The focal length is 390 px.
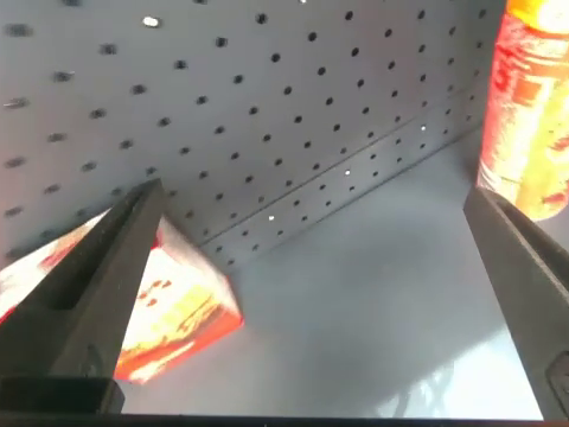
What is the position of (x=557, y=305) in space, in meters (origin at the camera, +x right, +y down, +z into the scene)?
(0.059, 0.020, 0.084)

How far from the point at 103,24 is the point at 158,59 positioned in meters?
0.029

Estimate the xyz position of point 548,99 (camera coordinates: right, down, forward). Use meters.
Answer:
(0.144, -0.062, 0.212)

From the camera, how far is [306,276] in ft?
1.081

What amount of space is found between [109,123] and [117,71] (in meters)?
0.030

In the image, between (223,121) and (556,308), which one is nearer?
(556,308)

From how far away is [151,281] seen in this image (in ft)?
0.769

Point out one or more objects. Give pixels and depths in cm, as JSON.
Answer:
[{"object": "red can", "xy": [551, 96], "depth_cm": 21.0}]

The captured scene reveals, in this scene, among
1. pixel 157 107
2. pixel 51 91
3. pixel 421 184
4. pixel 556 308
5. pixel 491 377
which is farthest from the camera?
pixel 421 184

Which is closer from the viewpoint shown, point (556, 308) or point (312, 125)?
point (556, 308)

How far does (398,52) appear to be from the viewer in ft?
0.863

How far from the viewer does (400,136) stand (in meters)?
0.324

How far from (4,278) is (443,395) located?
291 millimetres

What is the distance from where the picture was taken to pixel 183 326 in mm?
282

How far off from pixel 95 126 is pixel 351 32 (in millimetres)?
158

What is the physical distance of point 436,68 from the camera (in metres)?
0.288

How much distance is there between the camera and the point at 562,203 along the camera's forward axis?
29.1 cm

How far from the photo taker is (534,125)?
228 mm
